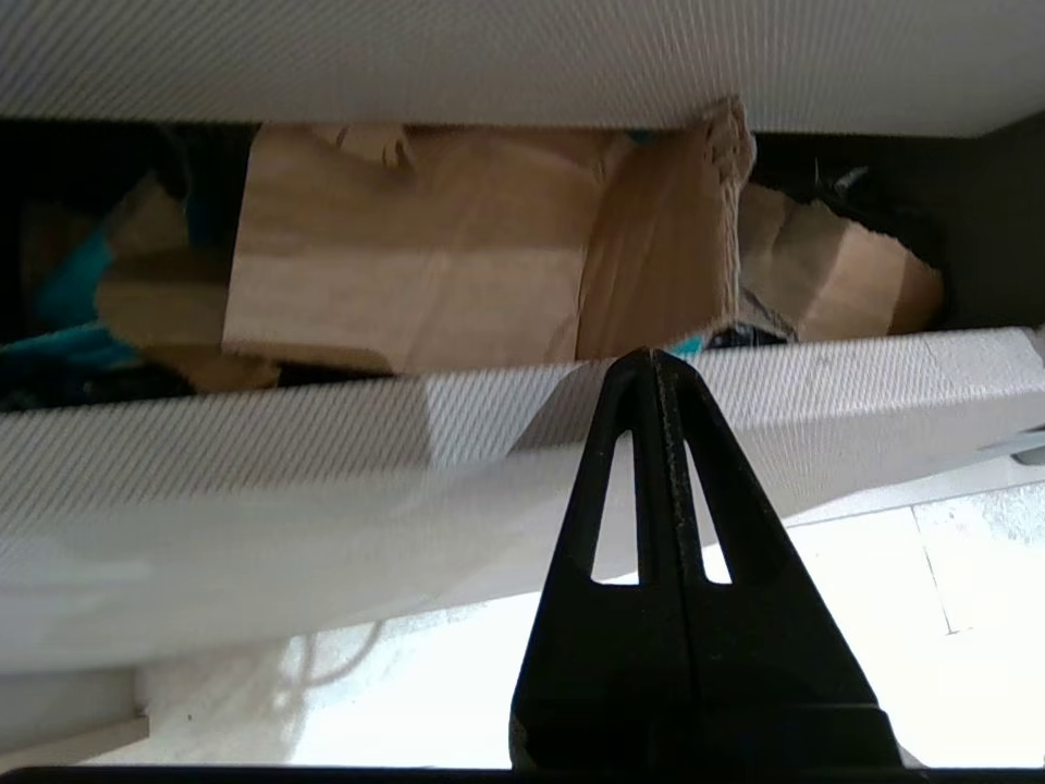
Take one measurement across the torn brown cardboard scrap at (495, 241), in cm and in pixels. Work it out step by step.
Real span ≈ 10.2 cm
Endpoints: (235, 255), (734, 229)
Span in pixels = sqrt((734 - 235)^2 + (255 - 229)^2) = 500 px
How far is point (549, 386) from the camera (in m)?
0.131
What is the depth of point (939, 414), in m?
0.162
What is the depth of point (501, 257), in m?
0.166
